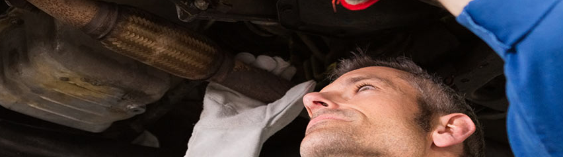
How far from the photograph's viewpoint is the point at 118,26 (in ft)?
5.58

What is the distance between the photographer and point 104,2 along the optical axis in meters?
1.70

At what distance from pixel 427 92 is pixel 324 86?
388 millimetres

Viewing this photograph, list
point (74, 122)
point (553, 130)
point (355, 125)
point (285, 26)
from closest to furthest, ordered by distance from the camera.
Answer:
point (553, 130) < point (355, 125) < point (285, 26) < point (74, 122)

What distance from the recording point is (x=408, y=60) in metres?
1.80

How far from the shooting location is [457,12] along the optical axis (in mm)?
1016

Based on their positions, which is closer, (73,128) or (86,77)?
(86,77)

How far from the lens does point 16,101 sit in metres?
2.00

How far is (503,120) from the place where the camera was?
7.73 ft

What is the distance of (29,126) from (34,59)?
1.17 feet

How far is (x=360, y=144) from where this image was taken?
1.49 m

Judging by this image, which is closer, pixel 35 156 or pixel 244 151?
pixel 244 151

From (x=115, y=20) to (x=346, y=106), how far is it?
430mm

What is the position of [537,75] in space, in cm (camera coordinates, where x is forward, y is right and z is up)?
(95, 24, 0)

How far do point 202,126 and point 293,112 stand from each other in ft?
0.59

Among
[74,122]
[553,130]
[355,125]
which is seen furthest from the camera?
[74,122]

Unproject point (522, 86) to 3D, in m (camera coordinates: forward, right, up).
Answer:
(0.97, 0.23, -0.01)

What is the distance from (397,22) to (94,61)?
1.88 feet

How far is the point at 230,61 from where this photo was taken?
6.24 feet

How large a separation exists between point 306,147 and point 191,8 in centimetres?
34

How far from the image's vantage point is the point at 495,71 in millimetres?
1854

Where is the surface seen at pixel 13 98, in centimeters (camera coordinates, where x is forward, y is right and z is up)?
(200, -54, -4)

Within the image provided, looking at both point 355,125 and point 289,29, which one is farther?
point 289,29
